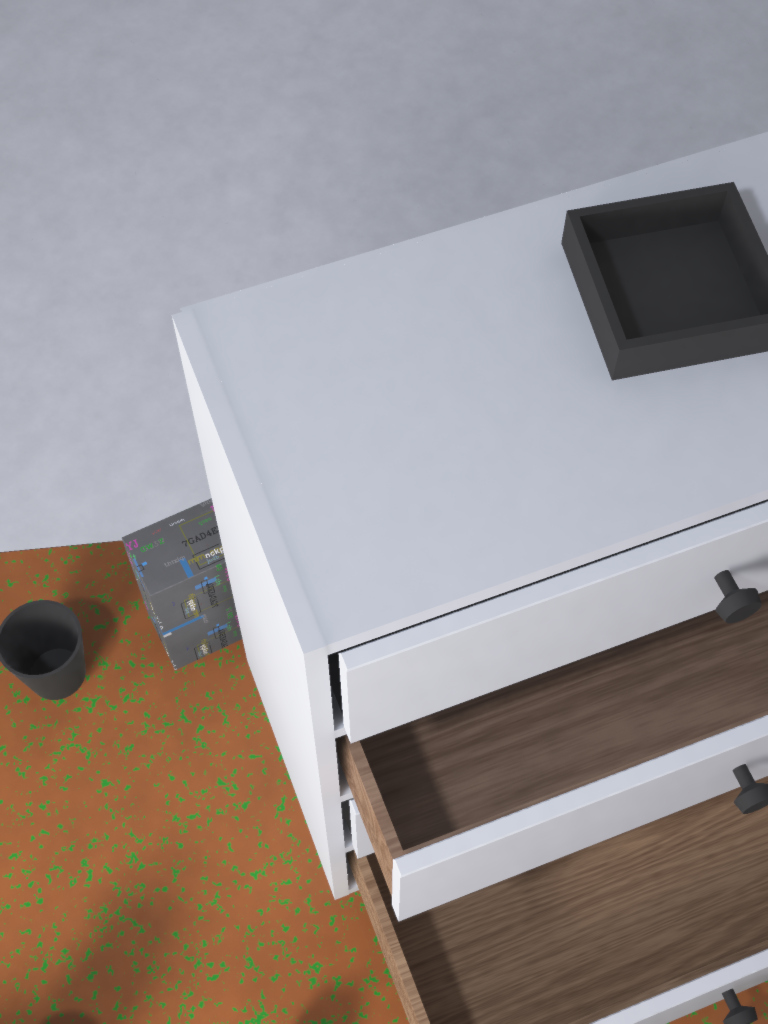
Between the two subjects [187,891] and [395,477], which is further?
[187,891]

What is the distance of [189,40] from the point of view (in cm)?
289.8

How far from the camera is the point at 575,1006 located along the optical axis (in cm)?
114.4

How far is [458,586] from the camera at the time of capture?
75.6cm

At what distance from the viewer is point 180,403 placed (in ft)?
8.02

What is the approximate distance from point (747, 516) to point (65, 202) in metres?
2.15

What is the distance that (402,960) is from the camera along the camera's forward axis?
1.07m

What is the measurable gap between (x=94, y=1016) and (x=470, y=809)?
1.385 feet

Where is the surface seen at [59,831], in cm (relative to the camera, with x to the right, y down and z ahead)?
(-29.1, 28.7, 123.3)

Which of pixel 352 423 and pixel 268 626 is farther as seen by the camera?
pixel 268 626

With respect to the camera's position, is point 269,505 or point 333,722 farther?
point 333,722

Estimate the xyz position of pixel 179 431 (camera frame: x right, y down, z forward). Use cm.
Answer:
(-36.0, -14.2, 241.6)

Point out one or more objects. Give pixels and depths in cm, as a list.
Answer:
- box (185, 583): 118.1 cm

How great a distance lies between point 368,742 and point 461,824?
8.8 centimetres

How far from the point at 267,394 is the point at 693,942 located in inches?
25.65

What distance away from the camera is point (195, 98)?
2815mm

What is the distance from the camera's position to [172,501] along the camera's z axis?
2346 mm

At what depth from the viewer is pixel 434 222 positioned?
2651 millimetres
